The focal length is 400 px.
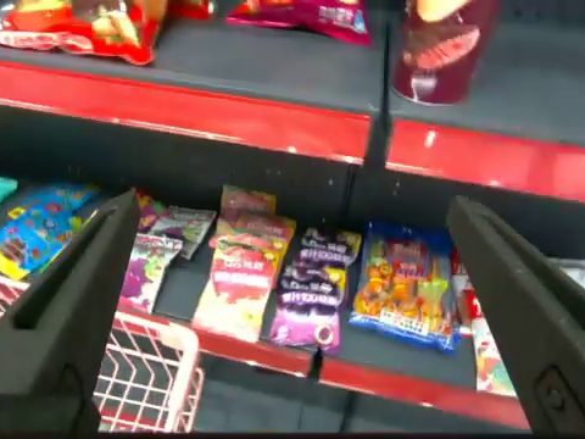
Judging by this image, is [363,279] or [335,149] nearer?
[335,149]

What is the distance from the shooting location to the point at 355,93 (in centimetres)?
37.9

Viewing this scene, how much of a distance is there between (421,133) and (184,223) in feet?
1.758

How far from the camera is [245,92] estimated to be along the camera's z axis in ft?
1.252

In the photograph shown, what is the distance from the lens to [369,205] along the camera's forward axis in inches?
31.06

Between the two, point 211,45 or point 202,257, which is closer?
point 211,45

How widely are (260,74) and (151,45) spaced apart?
126mm

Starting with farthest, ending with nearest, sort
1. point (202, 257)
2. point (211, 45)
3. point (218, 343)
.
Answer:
1. point (202, 257)
2. point (218, 343)
3. point (211, 45)

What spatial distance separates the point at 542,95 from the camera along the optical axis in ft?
1.337

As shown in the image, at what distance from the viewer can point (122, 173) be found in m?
0.863

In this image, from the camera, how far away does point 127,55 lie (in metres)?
0.419

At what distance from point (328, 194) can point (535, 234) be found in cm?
38.6

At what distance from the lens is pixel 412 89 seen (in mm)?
376

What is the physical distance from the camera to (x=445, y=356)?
0.640 m

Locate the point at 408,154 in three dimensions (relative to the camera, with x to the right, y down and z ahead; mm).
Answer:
(105, -59, 378)

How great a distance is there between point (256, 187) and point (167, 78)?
16.89 inches

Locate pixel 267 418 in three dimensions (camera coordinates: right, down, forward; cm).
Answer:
(-6.0, 46.9, 94.0)

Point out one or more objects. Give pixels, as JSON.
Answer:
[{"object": "wire cart", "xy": [156, 328]}]
